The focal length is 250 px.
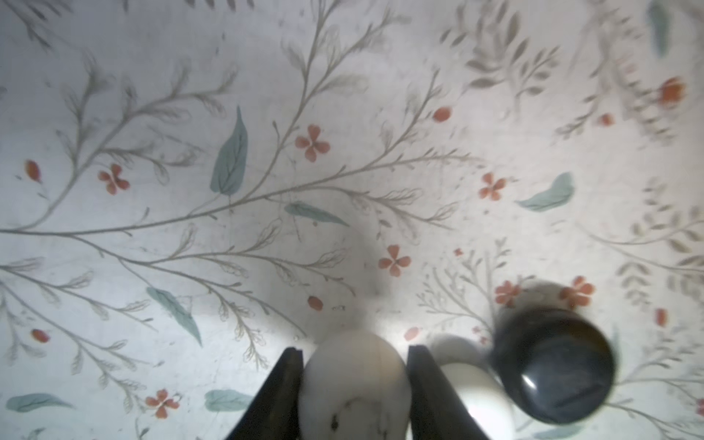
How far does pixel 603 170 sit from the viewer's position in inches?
4.47

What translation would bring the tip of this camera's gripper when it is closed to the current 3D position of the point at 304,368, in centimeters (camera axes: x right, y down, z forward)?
(-1.9, 0.5, 0.2)

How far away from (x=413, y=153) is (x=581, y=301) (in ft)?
0.360

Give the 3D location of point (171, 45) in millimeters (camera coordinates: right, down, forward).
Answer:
(-73, -67, 100)

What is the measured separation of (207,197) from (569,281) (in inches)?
6.91

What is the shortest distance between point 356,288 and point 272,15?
0.115 meters

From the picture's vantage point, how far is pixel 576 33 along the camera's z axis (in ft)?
0.344

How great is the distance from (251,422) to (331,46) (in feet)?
0.402

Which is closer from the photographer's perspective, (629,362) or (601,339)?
(601,339)

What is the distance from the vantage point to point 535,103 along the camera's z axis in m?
0.108

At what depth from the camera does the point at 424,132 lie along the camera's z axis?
0.108 metres

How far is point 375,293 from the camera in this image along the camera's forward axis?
11.8 cm

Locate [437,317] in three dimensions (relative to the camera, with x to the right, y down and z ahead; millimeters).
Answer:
(42, 45, 121)

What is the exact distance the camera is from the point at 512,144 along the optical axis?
111 millimetres

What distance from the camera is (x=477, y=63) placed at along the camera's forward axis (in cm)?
10.5

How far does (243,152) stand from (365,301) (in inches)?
3.31

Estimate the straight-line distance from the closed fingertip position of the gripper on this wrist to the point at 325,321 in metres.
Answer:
0.027

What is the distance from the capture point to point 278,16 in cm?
10.0

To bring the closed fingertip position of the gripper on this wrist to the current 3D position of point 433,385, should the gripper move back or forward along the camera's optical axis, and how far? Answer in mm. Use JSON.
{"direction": "back", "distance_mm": 23}

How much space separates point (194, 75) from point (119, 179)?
0.053m

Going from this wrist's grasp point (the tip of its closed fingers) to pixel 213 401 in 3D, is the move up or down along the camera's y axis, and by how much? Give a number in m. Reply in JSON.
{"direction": "down", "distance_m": 0.034}

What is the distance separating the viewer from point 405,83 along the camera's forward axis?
0.105 m

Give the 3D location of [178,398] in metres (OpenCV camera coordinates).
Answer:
(-0.085, 0.083, 0.121)

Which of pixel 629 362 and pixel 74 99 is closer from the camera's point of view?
pixel 74 99
